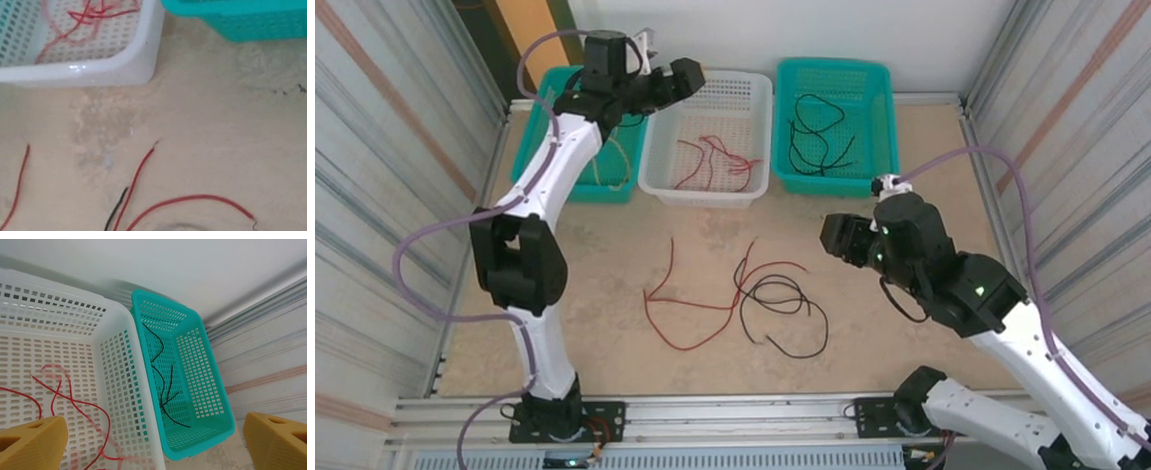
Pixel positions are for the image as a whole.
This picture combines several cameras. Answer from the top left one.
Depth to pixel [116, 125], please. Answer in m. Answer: 0.45 meters
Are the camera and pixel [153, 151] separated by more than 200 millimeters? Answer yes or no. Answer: Yes
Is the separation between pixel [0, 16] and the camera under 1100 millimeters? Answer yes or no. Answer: Yes
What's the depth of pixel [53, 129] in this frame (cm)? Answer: 49 centimeters
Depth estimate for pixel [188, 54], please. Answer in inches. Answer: 18 inches
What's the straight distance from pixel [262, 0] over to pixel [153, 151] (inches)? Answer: 7 inches
